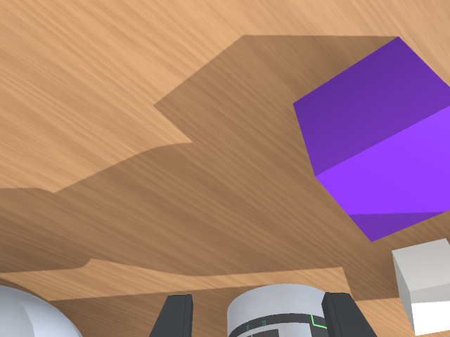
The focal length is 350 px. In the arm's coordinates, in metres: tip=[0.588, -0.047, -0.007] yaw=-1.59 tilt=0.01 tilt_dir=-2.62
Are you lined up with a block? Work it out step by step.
Block: at (425, 285)
Spot straight below the gripper: (250, 219)
Gap right in the image ≈ 0.069 m
Gap up in the image ≈ -0.021 m
Image right, in the arm's axes = (cos(yaw), sin(yaw)) = (cos(-1.59), sin(-1.59)) = (-0.019, -1.000)
Image up, in the arm's axes = (-sin(yaw), cos(yaw)) = (1.000, -0.019)
Move = gap right · image right + gap up · image up = 0.069 · (-0.019, -1.000) + (-0.021) · (1.000, -0.019) = (-0.022, -0.069) m
Goal = tip + move = (0.588, -0.047) + (-0.022, -0.069) = (0.566, -0.116) m
Length of the move = √((-0.022)² + (-0.069)²) = 0.072 m
Lined up (within 0.02 m)? 0.072 ≥ 0.02, so no
